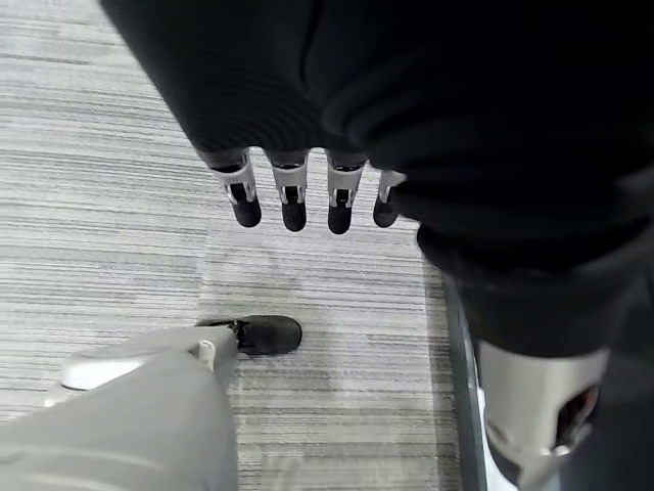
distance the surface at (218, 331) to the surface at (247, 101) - 35.0cm
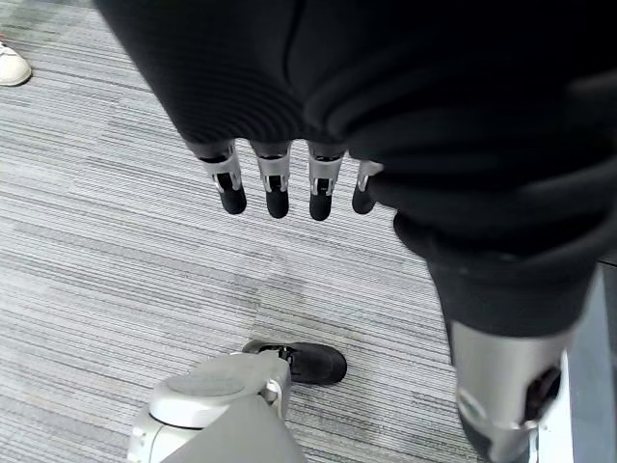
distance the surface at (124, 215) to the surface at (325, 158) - 62.2cm
